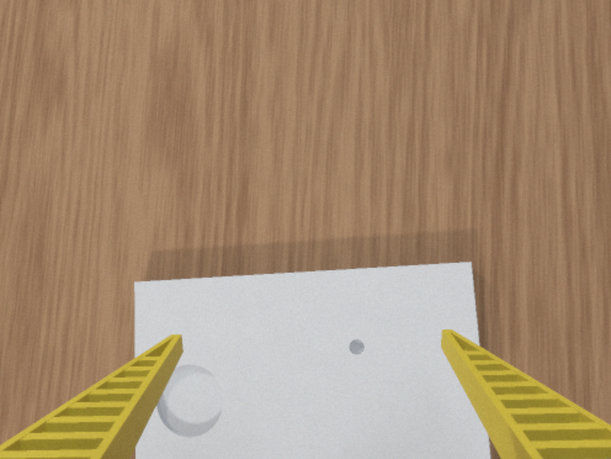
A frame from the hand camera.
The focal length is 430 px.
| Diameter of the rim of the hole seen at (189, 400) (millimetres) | 42 |
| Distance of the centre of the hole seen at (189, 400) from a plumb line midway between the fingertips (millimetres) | 99 |
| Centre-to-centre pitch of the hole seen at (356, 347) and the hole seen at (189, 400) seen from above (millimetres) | 106 |
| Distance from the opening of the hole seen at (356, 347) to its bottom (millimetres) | 4 |
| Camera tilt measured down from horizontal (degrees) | 79 |
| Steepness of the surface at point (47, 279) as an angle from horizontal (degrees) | 0 |
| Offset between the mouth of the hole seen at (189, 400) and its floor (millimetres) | 4 |
